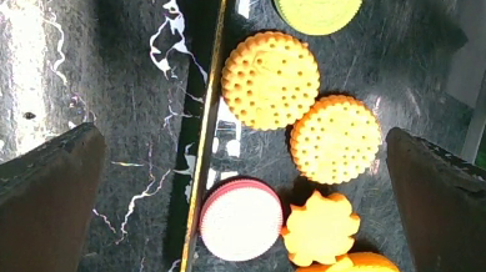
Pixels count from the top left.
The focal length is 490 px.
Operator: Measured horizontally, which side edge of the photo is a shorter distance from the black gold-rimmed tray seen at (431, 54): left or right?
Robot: Right
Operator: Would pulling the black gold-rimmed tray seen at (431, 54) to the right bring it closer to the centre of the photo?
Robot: No
